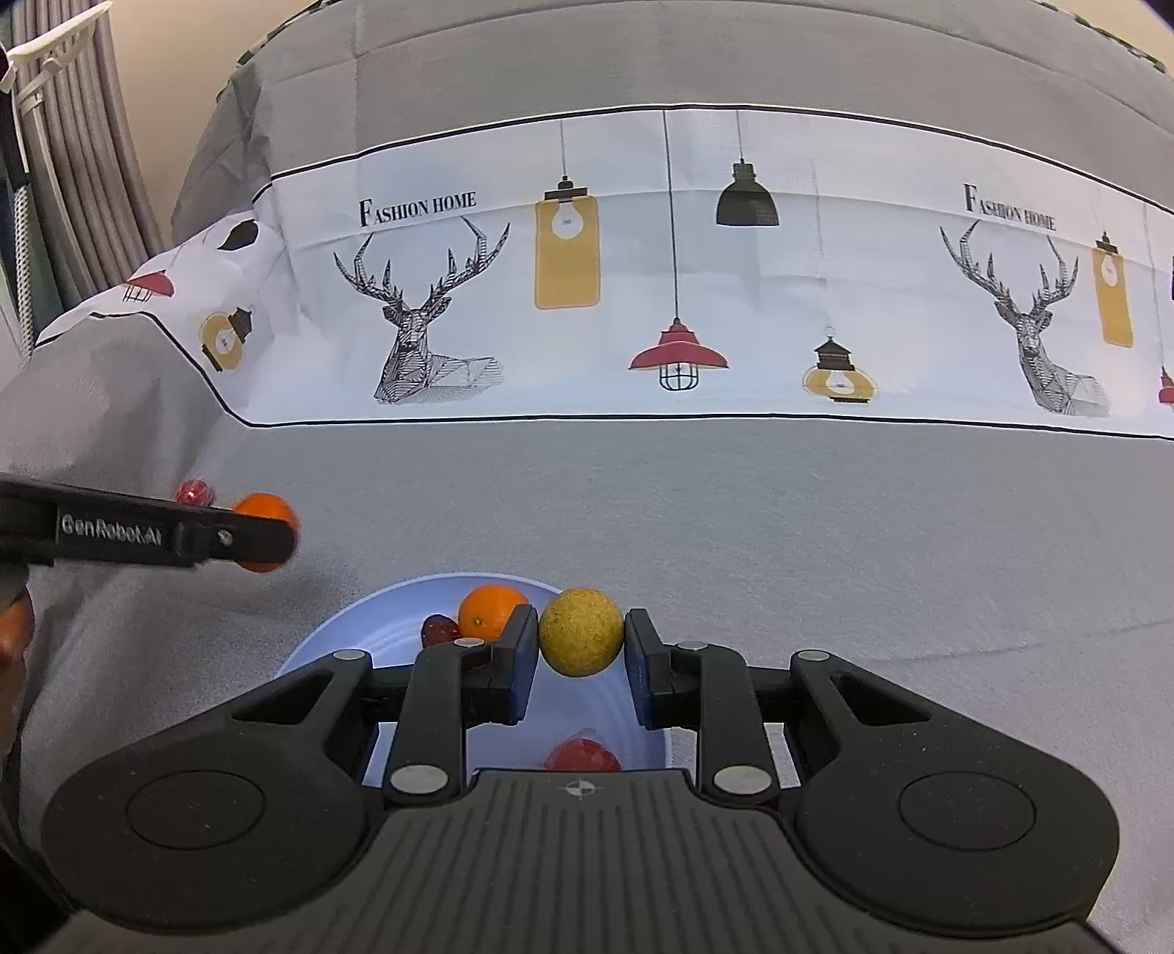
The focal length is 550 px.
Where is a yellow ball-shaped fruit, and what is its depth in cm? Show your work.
Pixel: (580, 630)
Edge pixels: (581, 588), (581, 677)
Size in pixels = 677 - 588 = 89 px
Real size ≈ 2.4 cm
Distance = focal length × real size / size in pixels = 550 × 2.4 / 89 = 14.8 cm
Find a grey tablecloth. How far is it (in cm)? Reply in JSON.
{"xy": [807, 529], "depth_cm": 31.5}
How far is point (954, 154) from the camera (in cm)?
37.4
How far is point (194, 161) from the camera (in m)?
0.516
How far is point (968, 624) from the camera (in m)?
0.245
